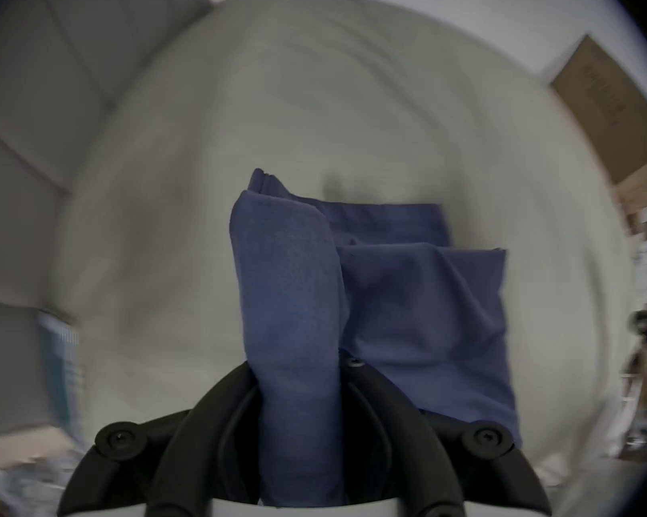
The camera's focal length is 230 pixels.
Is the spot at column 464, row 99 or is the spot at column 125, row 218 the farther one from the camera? The spot at column 464, row 99.
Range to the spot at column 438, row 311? 0.156 meters.
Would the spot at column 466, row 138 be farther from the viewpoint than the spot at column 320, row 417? Yes.
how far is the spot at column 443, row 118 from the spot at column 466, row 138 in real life 0.037 meters.
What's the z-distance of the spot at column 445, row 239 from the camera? 0.176 meters.
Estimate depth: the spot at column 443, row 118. 0.221 meters.
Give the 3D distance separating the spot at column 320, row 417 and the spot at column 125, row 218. 0.232 meters.
